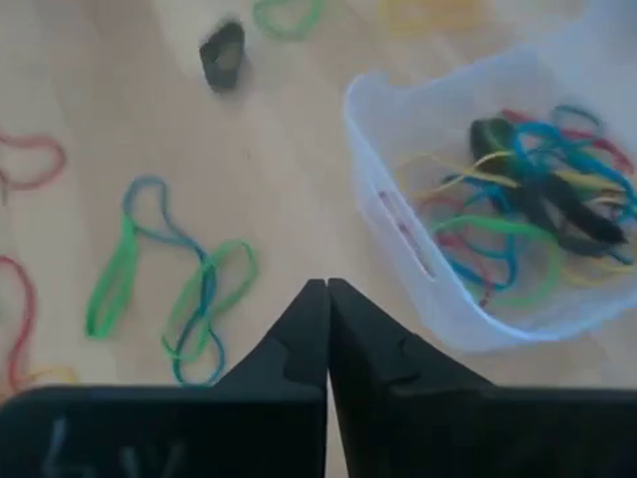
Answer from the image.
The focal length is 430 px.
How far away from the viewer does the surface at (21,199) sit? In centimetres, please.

27.4

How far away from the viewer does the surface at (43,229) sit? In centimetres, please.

26.4

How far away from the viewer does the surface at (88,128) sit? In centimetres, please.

30.0

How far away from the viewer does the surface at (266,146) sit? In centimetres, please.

29.1

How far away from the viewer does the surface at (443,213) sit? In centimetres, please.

26.5

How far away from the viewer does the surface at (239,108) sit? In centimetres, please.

30.6

